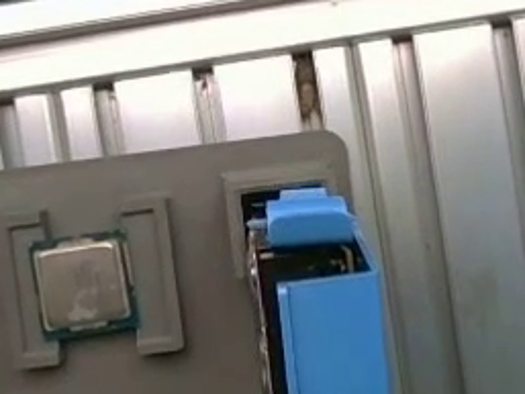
How wide is the small square chip from the gripper's point of view?
A: 0.035 m B: 0.066 m
Answer:
A: 0.035 m
